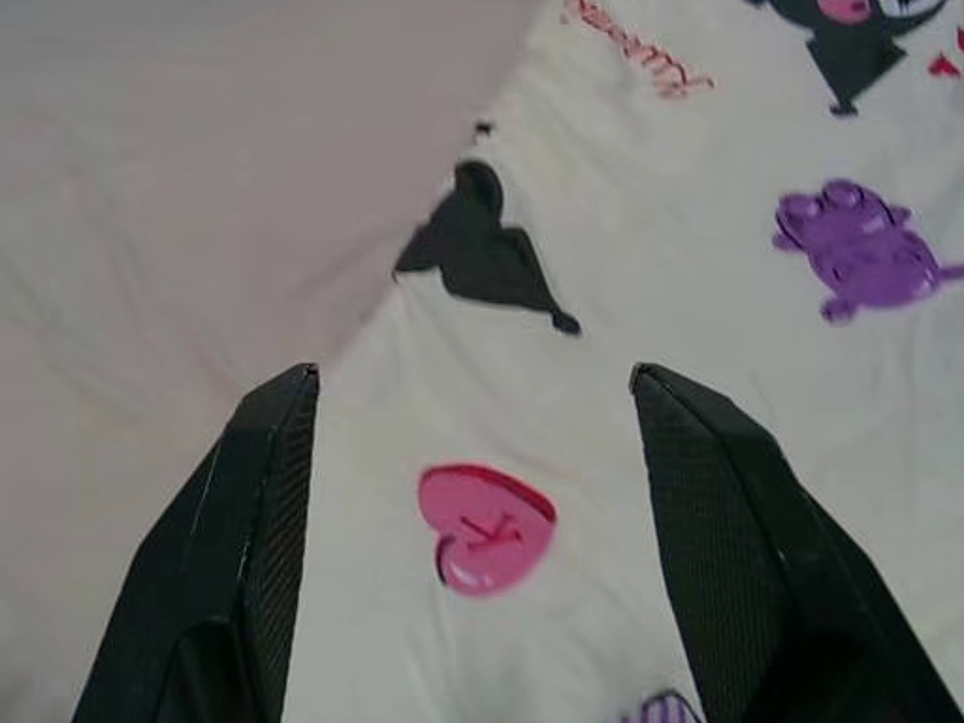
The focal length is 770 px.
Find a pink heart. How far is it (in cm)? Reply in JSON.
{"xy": [484, 528], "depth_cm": 35.7}
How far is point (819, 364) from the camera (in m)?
0.404
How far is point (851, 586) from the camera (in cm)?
6.8
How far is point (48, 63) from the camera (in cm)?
88.9
